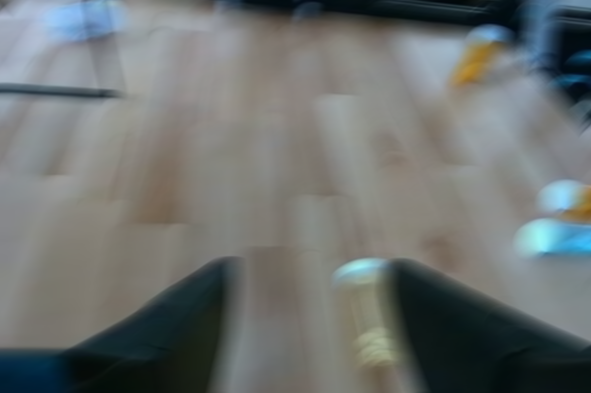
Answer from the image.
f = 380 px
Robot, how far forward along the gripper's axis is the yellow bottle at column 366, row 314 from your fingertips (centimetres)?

11.3

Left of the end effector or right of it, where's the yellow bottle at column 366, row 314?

right

